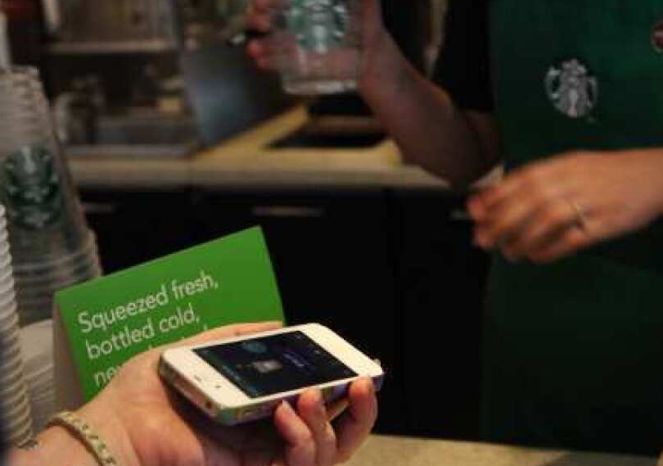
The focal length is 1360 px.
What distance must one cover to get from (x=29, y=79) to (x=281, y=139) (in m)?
1.58

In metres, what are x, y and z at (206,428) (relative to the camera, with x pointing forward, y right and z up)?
(0.99, -0.09, -0.14)

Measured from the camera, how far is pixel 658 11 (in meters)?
1.53

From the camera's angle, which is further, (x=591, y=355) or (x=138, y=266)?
(x=591, y=355)

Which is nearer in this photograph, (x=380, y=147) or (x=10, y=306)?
(x=10, y=306)

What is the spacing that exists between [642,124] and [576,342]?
0.91ft

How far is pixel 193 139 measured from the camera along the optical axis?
9.34 feet

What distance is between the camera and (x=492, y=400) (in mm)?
1787

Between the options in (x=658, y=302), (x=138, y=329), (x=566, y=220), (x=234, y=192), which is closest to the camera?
(x=138, y=329)

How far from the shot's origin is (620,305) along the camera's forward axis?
160 cm

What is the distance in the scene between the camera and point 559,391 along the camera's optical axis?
65.6 inches

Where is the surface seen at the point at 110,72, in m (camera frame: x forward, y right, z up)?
(2.92, -0.47, 0.34)

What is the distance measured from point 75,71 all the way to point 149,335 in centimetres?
193

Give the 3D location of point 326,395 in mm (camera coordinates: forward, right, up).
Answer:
(965, -4, -116)

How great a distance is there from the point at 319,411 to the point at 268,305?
0.23 m

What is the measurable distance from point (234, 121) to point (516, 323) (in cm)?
138

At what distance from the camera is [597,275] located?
5.30 feet

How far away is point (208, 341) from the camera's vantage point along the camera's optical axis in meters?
1.03

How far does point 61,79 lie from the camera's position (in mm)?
2956

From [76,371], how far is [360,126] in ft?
6.11

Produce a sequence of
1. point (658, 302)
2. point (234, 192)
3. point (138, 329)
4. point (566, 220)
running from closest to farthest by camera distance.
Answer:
1. point (138, 329)
2. point (566, 220)
3. point (658, 302)
4. point (234, 192)

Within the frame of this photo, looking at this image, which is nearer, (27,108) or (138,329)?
(138,329)

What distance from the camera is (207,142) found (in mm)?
2849
